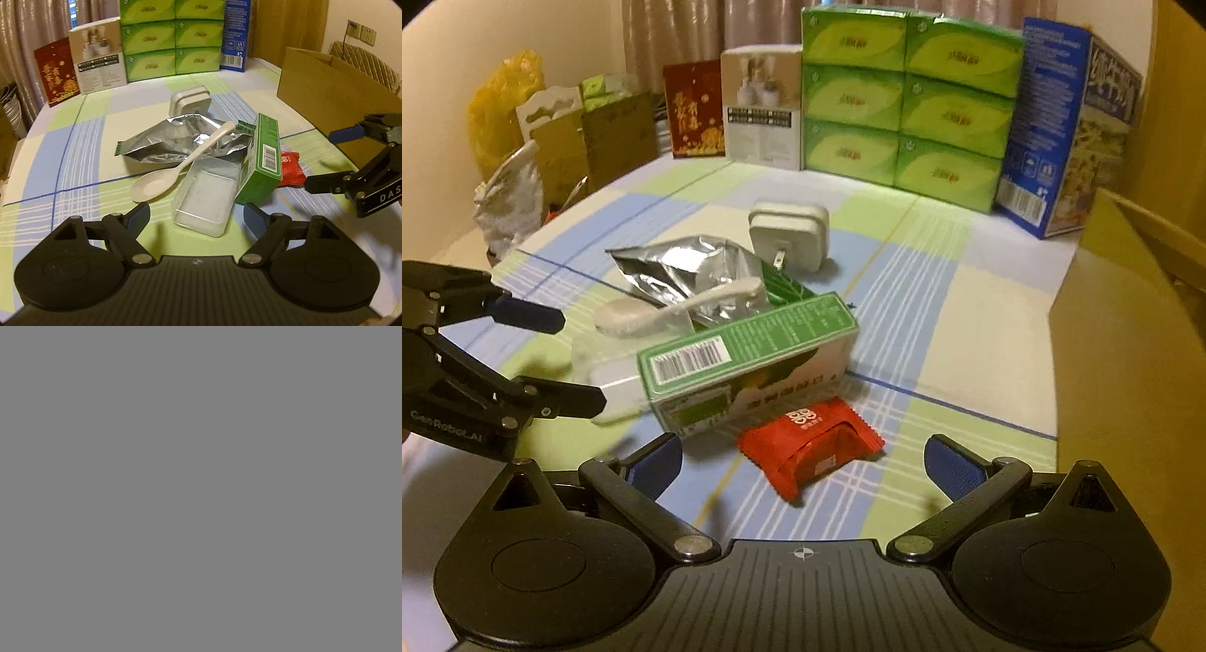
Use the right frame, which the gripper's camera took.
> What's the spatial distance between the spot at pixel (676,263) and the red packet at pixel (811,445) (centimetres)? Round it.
17 cm
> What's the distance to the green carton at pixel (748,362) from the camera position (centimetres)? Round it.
18 cm
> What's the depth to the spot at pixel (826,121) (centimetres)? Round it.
43 cm
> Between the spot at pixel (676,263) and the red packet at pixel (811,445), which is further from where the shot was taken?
the spot at pixel (676,263)
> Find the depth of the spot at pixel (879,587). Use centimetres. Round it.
5 cm
